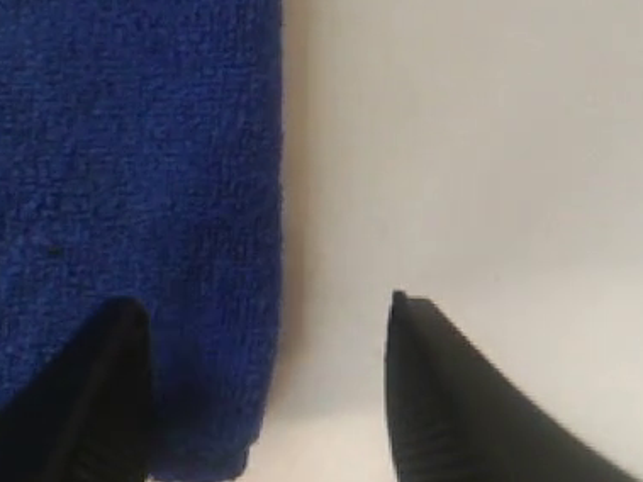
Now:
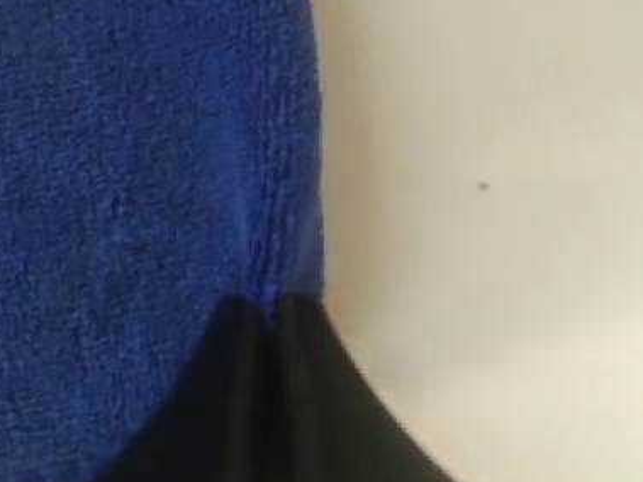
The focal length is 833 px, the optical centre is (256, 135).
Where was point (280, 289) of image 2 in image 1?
moved
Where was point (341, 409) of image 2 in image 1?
on the gripper
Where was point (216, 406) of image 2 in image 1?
on the gripper
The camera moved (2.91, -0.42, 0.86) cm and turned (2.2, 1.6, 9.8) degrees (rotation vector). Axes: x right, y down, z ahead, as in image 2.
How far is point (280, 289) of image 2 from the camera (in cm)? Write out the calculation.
In image 1: it moved, so can't triangulate
Estimated depth: about 12.3 cm
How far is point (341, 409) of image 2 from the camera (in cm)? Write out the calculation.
In image 1: it moves with the camera, so can't triangulate
Estimated depth: about 8.5 cm
